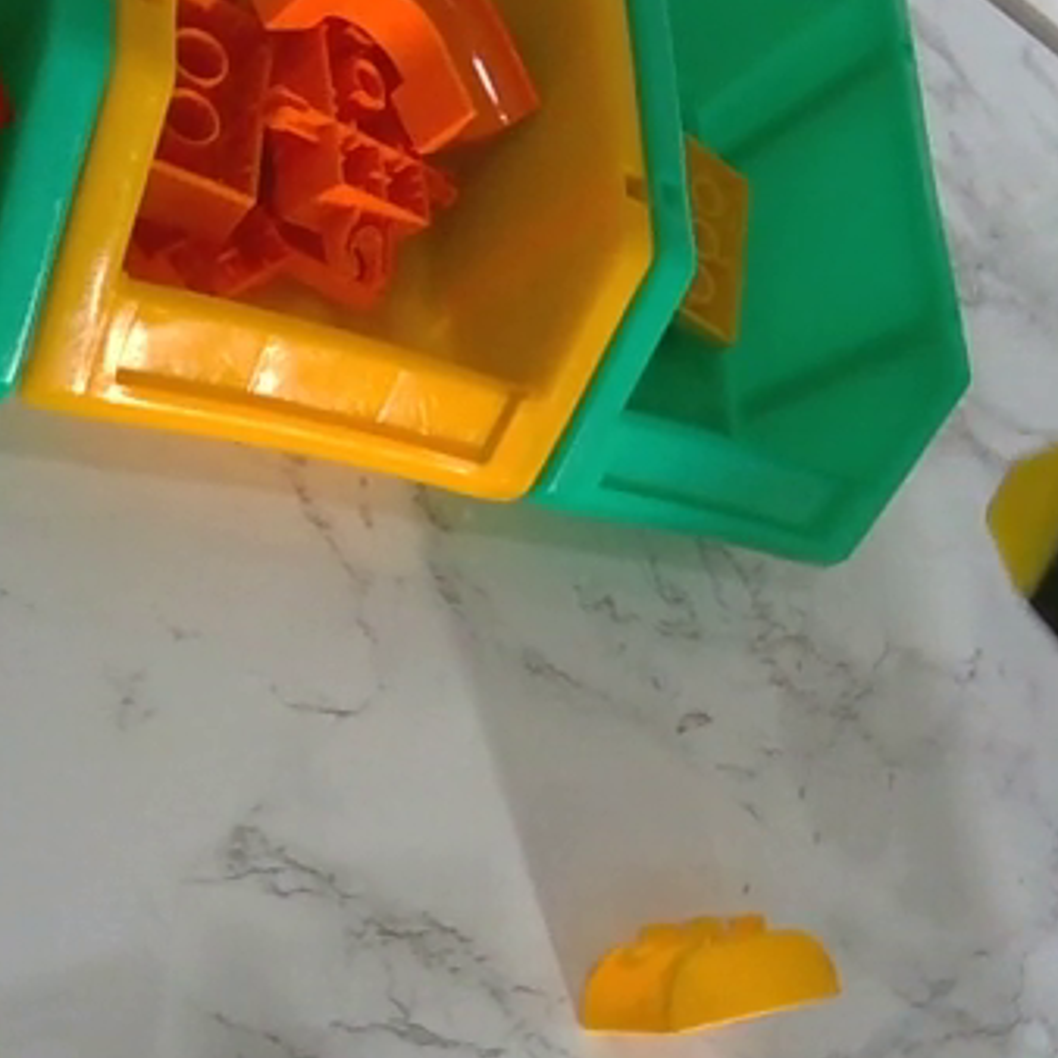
In reality, the yellow arch lego is 28 millimetres wide.
Physically, the yellow arch lego is about 66 millimetres in length.
The distance between the camera and the yellow arch lego comes out to 294 millimetres.
